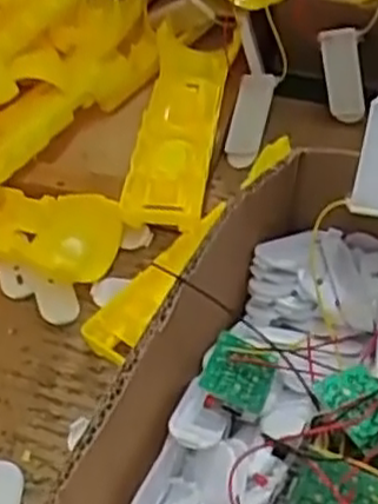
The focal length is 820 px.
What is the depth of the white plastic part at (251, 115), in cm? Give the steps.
Endpoints: (261, 74), (236, 168)
True span ≈ 5.9 cm
Span in the image = √((261 - 236)² + (168 - 74)²) = 97 px
Depth = focal length · true span / span in the image = 820 · 5.9 / 97 = 49.9 cm
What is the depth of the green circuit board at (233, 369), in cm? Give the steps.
Endpoints: (203, 361), (269, 395)
True span ≈ 2.9 cm
Span in the image = √((269 - 203)² + (395 - 361)²) = 74 px
Depth = focal length · true span / span in the image = 820 · 2.9 / 74 = 32.1 cm
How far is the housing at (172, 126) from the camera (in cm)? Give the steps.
Endpoints: (171, 28), (127, 222)
True span ≈ 11.5 cm
Span in the image = √((171 - 127)² + (222 - 28)²) = 199 px
Depth = focal length · true span / span in the image = 820 · 11.5 / 199 = 47.4 cm
